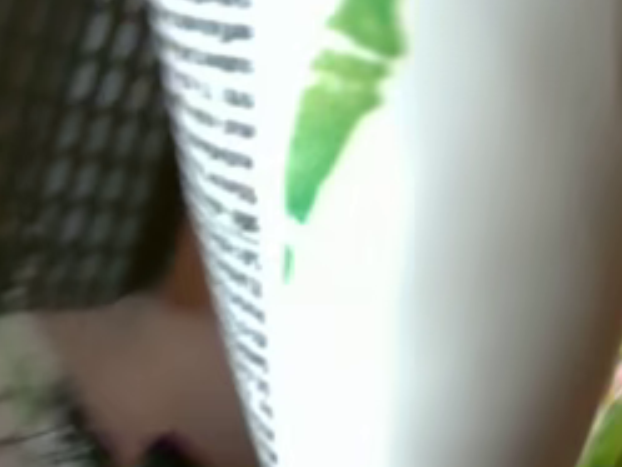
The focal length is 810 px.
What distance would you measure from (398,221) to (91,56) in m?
0.572

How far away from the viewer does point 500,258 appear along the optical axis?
5.3 centimetres

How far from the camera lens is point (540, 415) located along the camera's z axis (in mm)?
60

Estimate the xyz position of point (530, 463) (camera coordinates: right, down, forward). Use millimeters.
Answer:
(17, 18, 62)

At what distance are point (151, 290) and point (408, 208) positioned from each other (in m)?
0.717

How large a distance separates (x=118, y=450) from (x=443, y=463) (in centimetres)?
74.5

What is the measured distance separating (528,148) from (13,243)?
60.9 cm

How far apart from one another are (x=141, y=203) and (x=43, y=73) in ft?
0.418

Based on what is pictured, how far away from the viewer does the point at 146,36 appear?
60.4cm

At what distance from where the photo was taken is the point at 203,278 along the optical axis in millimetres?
679

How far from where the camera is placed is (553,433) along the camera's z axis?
0.201 feet

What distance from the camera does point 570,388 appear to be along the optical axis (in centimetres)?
6.0

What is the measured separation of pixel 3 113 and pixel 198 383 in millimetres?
248

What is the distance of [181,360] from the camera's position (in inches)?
27.09

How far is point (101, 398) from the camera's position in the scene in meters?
0.804

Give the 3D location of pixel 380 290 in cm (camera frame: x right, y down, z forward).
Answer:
(0.5, 0.4, 5.4)

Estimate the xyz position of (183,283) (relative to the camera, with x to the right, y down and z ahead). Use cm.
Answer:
(-10.5, 4.2, 70.5)

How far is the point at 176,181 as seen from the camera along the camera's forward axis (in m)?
0.670
